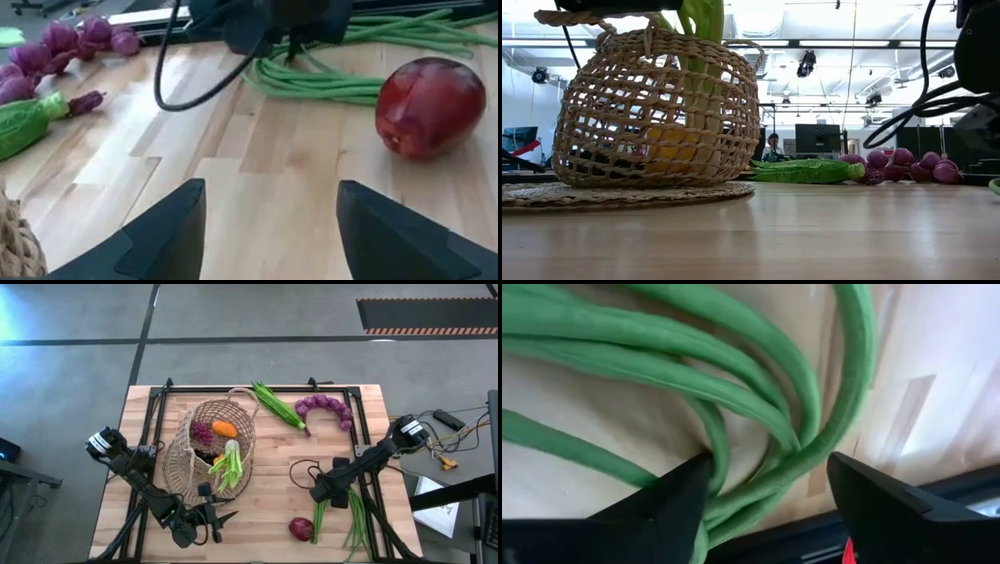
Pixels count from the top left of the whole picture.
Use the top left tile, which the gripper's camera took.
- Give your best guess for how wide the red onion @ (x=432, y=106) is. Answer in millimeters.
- 88 millimeters
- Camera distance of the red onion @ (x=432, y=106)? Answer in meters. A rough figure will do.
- 0.30 meters
